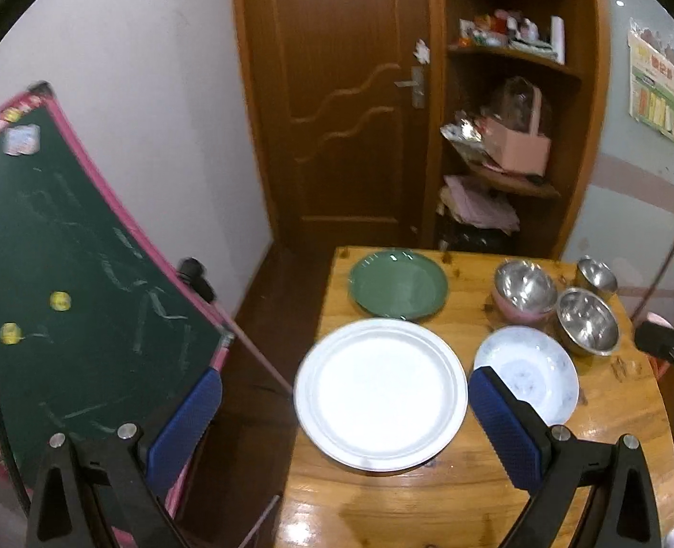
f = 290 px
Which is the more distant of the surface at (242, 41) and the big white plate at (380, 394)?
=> the surface at (242, 41)
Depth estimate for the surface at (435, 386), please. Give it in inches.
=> around 15 in
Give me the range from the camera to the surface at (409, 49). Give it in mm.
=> around 972 mm
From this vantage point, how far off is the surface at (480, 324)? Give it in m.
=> around 0.44 m
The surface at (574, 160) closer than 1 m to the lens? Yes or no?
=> yes
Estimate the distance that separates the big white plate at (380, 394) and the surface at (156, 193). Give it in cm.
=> around 81 cm
